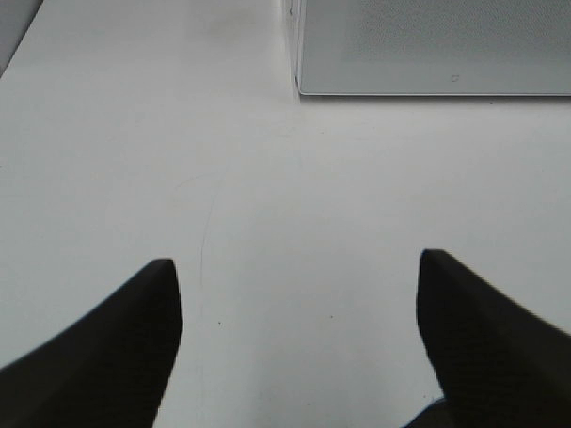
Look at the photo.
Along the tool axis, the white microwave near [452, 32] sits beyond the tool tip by 39 centimeters.
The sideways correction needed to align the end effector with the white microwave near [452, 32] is 16 centimeters right.
